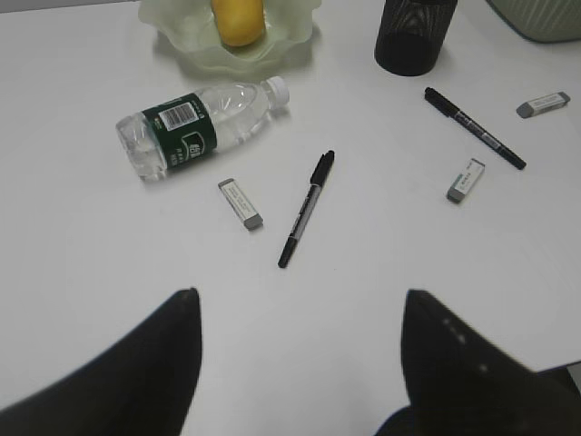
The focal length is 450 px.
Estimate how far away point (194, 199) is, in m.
0.428
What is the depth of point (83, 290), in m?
0.373
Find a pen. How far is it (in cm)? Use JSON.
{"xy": [432, 95], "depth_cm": 51.0}
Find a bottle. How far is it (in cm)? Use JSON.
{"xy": [166, 135], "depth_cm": 40.8}
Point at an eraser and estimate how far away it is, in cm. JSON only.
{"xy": [229, 186], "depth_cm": 42.7}
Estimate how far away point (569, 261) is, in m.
0.402
